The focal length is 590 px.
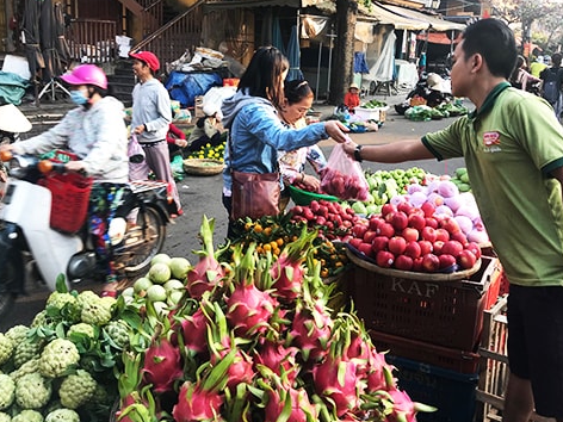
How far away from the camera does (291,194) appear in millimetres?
5010

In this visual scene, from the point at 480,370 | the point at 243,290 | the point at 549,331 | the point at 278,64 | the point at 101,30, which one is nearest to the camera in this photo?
the point at 243,290

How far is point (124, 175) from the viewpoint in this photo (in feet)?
15.7

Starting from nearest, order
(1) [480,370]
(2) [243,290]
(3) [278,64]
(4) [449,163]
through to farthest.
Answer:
1. (2) [243,290]
2. (1) [480,370]
3. (3) [278,64]
4. (4) [449,163]

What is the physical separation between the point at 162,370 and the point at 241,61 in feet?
60.6

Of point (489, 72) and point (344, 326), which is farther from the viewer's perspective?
point (489, 72)

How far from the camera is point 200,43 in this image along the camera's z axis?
1857 centimetres

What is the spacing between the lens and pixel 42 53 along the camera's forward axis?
13497 millimetres

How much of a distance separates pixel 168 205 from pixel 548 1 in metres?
41.3

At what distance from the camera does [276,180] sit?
13.7 feet

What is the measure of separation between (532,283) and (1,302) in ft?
11.8

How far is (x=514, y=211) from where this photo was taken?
2.48 m

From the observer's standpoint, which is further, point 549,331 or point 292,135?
point 292,135

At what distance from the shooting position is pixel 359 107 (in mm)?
17282

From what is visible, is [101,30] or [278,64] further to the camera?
[101,30]

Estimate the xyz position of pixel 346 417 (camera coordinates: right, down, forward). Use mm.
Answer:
(209, 664, 1892)

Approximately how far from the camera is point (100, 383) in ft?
8.58

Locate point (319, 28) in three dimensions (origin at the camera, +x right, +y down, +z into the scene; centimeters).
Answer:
(117, -568, 1825)

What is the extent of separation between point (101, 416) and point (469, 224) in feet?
8.67

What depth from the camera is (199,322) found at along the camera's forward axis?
1.92 m

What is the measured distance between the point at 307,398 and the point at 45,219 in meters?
3.05

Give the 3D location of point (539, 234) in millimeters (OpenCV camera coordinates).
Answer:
(1077, 97, 2438)

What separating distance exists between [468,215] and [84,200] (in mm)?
2766
